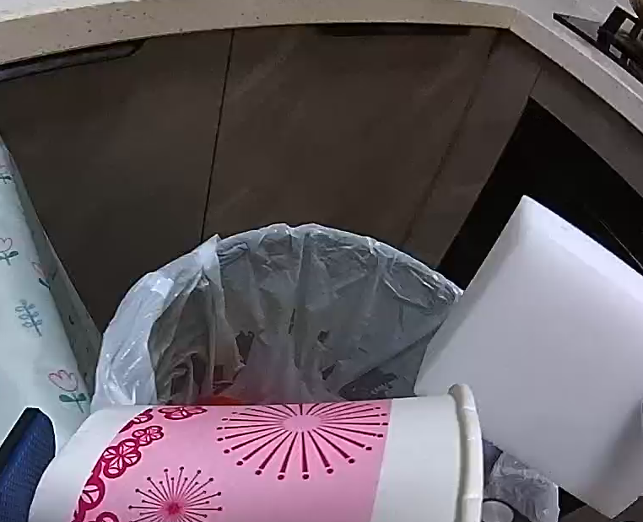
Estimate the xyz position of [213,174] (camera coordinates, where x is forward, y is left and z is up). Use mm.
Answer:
(623, 131, 106)

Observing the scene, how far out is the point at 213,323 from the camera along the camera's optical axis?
0.318 m

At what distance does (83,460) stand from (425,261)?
3.461 feet

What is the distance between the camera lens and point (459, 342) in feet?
0.512

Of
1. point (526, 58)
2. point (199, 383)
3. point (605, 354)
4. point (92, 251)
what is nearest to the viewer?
point (605, 354)

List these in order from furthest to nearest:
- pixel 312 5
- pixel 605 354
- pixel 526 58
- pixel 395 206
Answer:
pixel 395 206 > pixel 526 58 > pixel 312 5 > pixel 605 354

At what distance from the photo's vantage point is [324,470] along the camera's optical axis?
8.3cm

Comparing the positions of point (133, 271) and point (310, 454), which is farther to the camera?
point (133, 271)

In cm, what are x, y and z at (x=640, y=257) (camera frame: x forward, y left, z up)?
(71.8, -51.5, 0.8)

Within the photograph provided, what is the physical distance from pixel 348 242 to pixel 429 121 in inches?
23.19

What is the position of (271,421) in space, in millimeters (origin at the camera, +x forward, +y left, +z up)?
(96, 9, -31)

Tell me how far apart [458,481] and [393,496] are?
11 mm

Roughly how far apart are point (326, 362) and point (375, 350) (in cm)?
4.6

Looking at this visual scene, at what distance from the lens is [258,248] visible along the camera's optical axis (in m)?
0.300

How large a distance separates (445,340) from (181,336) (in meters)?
0.177

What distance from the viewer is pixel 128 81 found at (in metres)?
0.450

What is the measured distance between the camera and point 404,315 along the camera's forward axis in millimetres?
354

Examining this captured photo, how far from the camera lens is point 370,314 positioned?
36.3 centimetres

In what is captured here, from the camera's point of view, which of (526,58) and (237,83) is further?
(526,58)

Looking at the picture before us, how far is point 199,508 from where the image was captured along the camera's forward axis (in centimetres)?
8.1

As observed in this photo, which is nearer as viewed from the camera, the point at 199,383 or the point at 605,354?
the point at 605,354

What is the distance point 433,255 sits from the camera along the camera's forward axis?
3.577 feet

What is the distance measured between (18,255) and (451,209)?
875 millimetres
